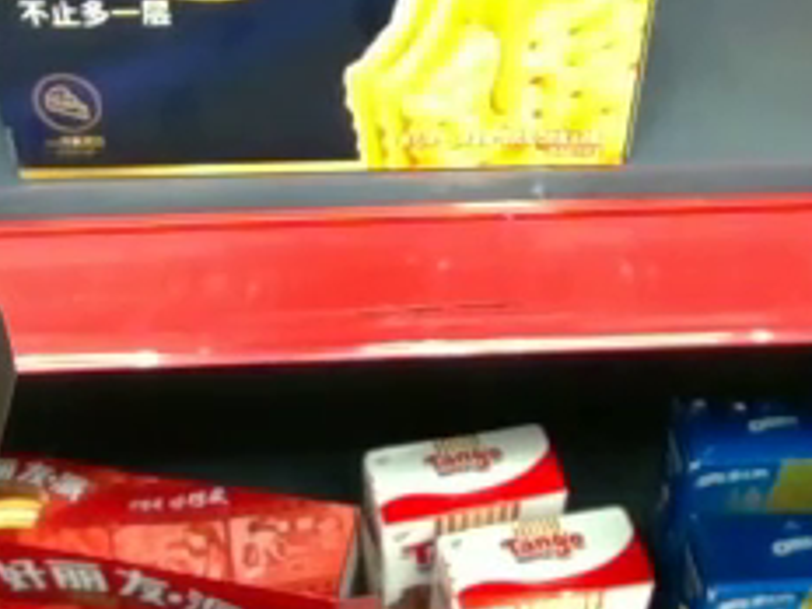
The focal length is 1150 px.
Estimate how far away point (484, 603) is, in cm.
53.0
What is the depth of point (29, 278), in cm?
30.8
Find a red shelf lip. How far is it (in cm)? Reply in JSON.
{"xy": [673, 271], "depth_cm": 33.4}
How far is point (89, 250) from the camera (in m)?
0.307
